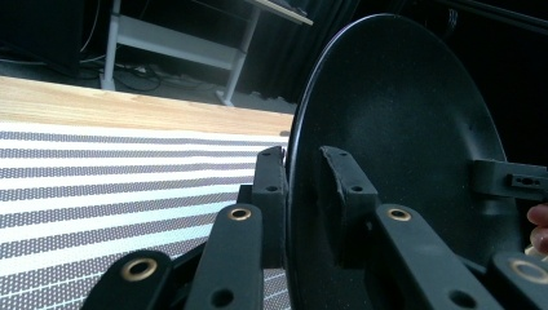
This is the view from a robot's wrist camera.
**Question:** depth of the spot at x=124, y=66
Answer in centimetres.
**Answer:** I'd say 178.1 centimetres.

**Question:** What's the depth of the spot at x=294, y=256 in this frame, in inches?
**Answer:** It's 3.2 inches away.

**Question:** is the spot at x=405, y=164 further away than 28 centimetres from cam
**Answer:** No.

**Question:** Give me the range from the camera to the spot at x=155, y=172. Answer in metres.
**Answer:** 0.258 metres, roughly.

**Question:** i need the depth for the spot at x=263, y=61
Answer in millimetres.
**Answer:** I'd say 2193 millimetres.

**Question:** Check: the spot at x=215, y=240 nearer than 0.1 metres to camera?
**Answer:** Yes.

